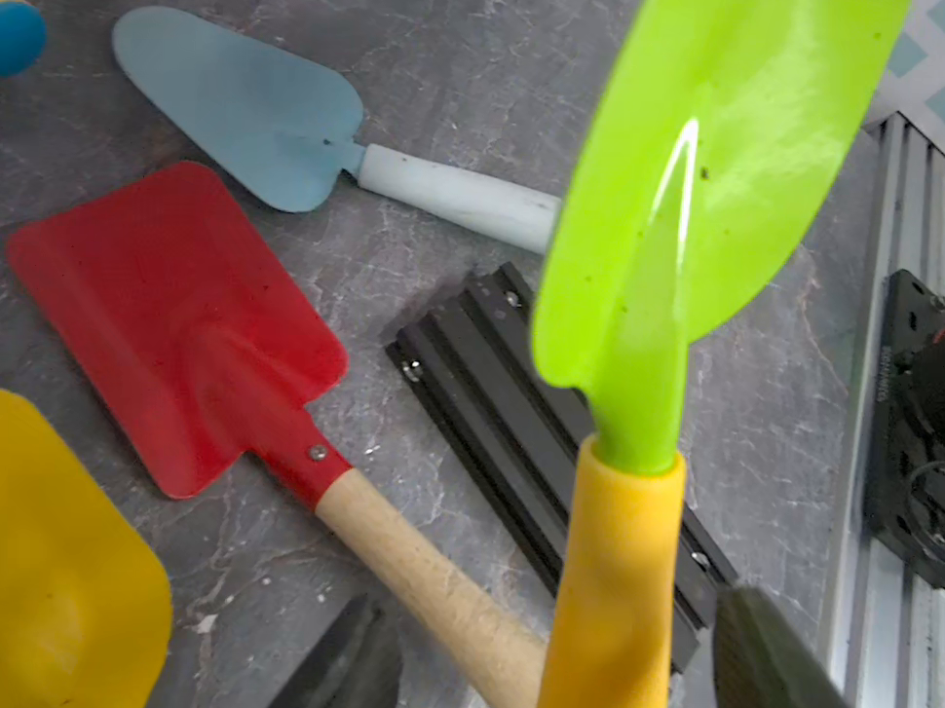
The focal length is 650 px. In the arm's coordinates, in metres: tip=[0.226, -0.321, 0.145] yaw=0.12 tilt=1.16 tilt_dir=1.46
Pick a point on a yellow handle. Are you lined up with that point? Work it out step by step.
Yellow handle: at (603, 657)
Where the gripper would land if lowered vertically: (545, 631)
Gap right in the image ≈ 0.008 m
Gap up in the image ≈ -0.003 m
Image right, in the arm's axes = (cos(yaw), sin(yaw)) = (cos(0.12), sin(0.12)) = (0.993, 0.120)
Image up, in the arm's axes = (-sin(yaw), cos(yaw)) = (-0.120, 0.993)
Move = gap right · image right + gap up · image up = 0.008 · (0.993, 0.120) + (-0.003) · (-0.120, 0.993) = (0.008, -0.002) m
Target = tip + move = (0.226, -0.321) + (0.008, -0.002) = (0.234, -0.323) m
Length of the move = √(0.008² + (-0.002)²) = 0.008 m
Lined up (within 0.02 m)? 0.008 < 0.02, so yes
